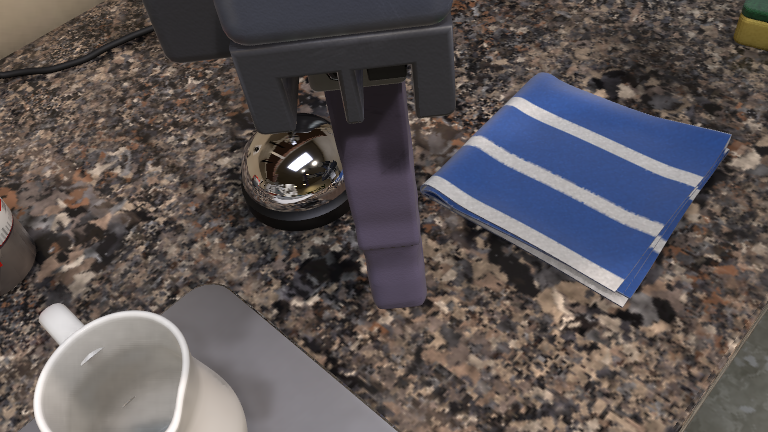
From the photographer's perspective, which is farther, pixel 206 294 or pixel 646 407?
pixel 206 294

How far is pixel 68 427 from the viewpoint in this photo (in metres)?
0.293

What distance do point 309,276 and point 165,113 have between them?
212 millimetres

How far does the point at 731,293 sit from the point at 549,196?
0.400 feet

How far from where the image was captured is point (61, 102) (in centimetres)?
59.6

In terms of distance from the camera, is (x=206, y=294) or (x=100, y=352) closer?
(x=100, y=352)

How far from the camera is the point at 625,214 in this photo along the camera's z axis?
453 millimetres

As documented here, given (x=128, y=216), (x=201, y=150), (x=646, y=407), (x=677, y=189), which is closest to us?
(x=646, y=407)

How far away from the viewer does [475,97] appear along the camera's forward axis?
1.790 ft

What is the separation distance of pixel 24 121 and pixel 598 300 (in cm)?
46.8

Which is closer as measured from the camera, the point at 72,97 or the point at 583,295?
the point at 583,295

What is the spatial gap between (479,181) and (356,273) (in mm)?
105

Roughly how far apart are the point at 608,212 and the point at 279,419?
239mm

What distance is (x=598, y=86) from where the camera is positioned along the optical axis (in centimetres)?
53.9

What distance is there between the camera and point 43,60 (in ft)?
2.095

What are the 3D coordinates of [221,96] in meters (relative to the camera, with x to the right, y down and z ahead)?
(-0.131, -0.097, 0.579)

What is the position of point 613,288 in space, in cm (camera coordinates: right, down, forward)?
(13.3, 4.2, 41.5)

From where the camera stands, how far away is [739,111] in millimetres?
506

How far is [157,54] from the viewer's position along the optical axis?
2.054 feet

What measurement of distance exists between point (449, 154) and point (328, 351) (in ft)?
0.567

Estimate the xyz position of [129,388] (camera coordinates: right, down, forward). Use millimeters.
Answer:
(-123, 83, 346)

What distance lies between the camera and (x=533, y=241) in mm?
443

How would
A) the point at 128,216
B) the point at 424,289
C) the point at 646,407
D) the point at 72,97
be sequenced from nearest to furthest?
the point at 424,289
the point at 646,407
the point at 128,216
the point at 72,97
